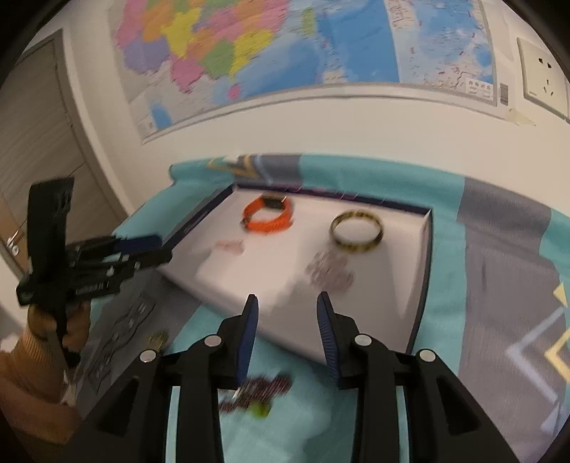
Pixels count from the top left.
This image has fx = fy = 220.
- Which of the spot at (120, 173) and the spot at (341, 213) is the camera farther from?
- The spot at (120, 173)
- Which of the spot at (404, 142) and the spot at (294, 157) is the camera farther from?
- The spot at (294, 157)
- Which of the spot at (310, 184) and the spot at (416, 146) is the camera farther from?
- The spot at (310, 184)
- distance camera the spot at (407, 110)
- 207 mm
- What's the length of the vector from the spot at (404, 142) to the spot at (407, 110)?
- 48 mm
